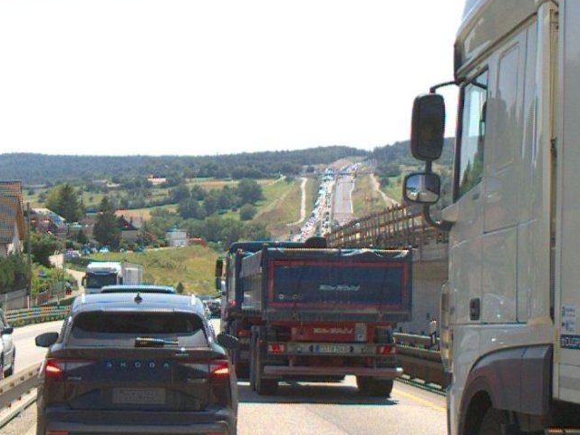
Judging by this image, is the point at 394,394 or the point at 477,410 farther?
the point at 394,394

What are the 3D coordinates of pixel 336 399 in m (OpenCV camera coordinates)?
(0.79, 2.94, 24.86)

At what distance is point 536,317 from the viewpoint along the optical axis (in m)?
7.54

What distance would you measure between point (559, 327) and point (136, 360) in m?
5.49

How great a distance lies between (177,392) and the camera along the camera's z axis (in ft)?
40.0

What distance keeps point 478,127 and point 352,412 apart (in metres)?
12.6

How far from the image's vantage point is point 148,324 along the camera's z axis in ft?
40.6

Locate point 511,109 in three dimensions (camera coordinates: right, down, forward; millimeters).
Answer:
(1211, -564, 8260)

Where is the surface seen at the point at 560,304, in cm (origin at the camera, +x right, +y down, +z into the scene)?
(127, 39, 703)

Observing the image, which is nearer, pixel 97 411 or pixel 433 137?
pixel 433 137

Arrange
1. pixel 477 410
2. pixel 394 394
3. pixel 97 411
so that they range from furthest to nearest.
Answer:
pixel 394 394 → pixel 97 411 → pixel 477 410

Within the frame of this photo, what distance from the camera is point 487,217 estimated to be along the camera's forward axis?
8.68m

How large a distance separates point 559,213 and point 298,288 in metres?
17.2

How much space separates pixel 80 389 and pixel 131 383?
44 cm

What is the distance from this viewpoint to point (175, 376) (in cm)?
1214

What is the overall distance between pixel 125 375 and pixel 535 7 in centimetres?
565

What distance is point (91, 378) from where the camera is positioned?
12184 mm

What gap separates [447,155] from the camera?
9023 millimetres

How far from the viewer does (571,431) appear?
7.26 meters

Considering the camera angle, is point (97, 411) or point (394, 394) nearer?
point (97, 411)

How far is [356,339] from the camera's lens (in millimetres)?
25066

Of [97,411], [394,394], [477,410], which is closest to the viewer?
[477,410]

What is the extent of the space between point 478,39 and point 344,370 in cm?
1606
